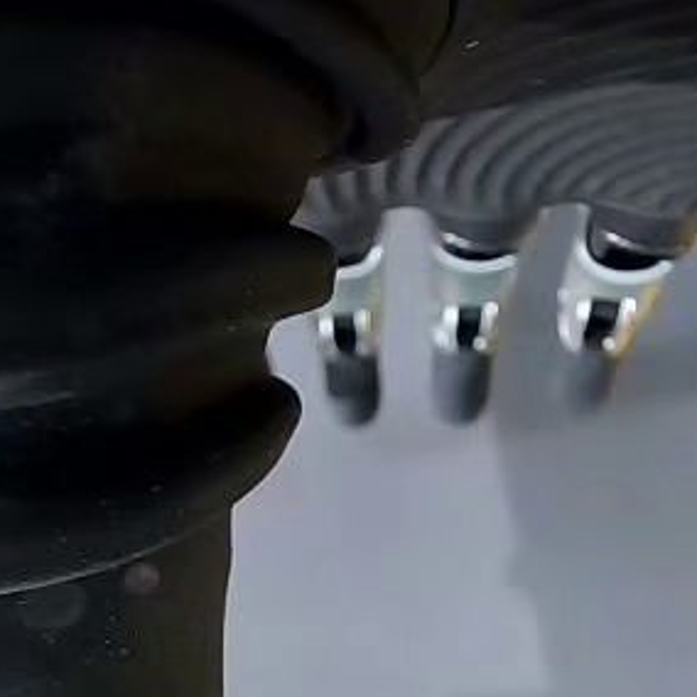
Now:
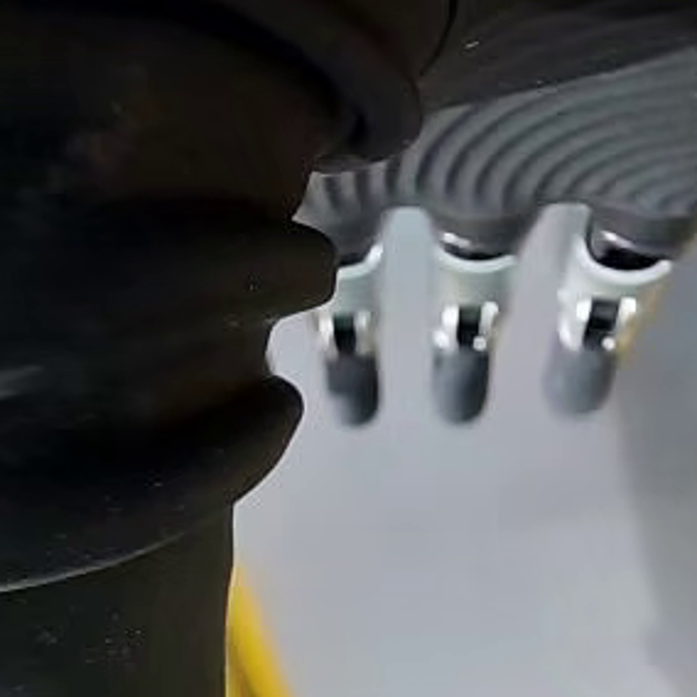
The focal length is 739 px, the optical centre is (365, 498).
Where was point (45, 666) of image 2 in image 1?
on the gripper
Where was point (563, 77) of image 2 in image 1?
on the gripper
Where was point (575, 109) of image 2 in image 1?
on the gripper
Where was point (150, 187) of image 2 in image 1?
on the gripper
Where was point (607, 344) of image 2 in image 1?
on the gripper
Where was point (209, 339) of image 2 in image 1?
on the gripper
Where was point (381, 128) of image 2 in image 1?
on the gripper
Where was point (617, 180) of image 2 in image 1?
on the gripper
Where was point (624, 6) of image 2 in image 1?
on the gripper
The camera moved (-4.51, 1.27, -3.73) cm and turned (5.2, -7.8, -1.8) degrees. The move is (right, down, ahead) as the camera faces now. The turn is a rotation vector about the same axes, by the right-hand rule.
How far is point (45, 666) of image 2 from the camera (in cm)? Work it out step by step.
In image 1: it moves with the camera, so can't triangulate
Depth by eye ≈ 6.2 cm
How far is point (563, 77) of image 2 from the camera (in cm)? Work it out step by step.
In image 1: it moves with the camera, so can't triangulate
Depth by eye ≈ 7.3 cm
